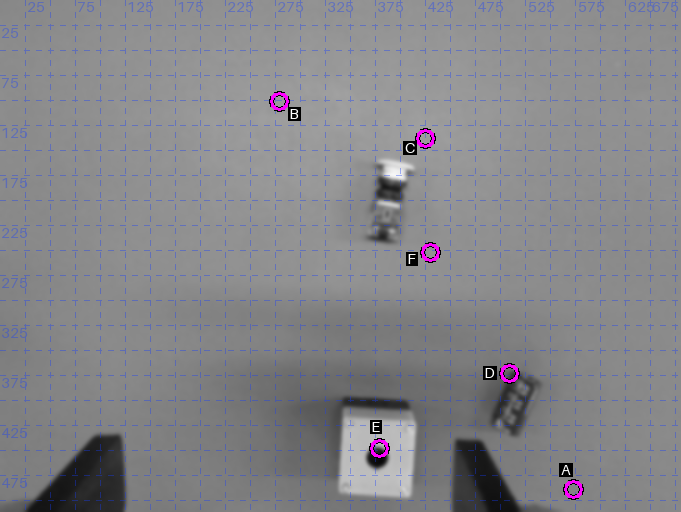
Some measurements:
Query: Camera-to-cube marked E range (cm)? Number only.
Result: 56.4
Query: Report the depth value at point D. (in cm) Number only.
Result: 61.4
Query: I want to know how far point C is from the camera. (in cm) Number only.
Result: 59.0
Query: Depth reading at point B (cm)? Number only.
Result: 58.7
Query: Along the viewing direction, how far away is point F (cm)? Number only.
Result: 60.2
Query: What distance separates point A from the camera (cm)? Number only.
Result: 62.6
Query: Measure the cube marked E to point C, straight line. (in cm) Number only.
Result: 31.9
